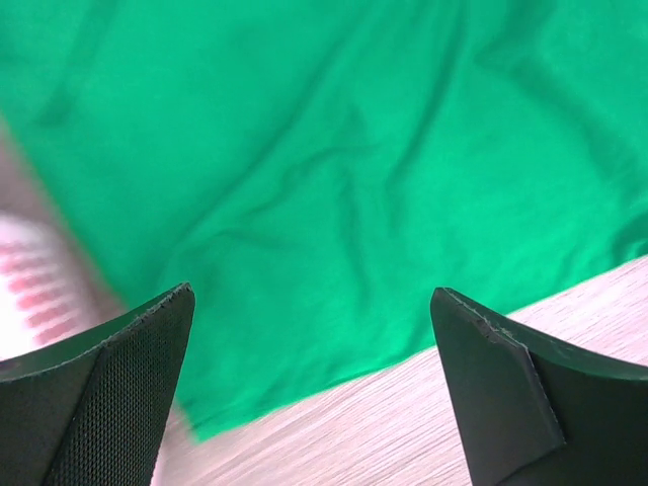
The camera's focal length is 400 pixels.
> Find the distance between the spot at (334, 240) and the camera. No need to be exact.
26 cm.
> Find the distance between the spot at (601, 220) and the camera. No need to be exact.
25 cm.
> Find the distance between the spot at (239, 198) and the camera. No need to be exact.
26 cm.
> Find the distance between the spot at (312, 362) and the camera. No need to be exact.
28 cm.
> Find the distance between the spot at (447, 217) and the camera. No need to be exact.
26 cm.
> Find the distance between the spot at (418, 185) and the camera. No need to be exact.
25 cm.
